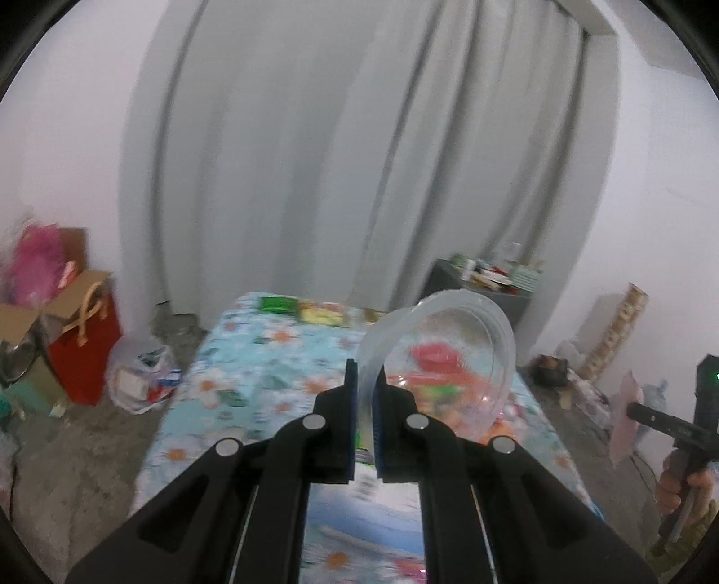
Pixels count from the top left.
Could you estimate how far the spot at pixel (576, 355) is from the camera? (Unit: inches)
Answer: about 53.9 in
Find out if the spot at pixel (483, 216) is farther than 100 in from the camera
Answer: no
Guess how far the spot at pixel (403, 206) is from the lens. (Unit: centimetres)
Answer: about 111.2 cm
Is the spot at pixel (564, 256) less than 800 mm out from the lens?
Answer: no
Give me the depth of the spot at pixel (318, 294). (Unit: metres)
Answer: about 1.231 m
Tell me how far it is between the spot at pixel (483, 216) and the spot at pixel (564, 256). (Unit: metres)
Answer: about 0.550 m
